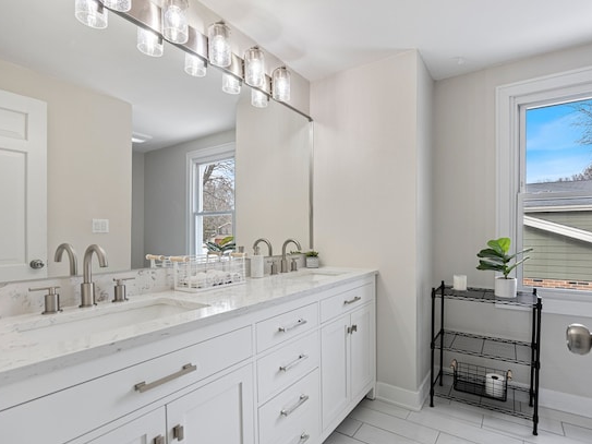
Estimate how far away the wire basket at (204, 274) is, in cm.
165.0
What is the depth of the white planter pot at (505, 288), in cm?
206.2
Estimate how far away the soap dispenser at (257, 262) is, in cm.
201.8
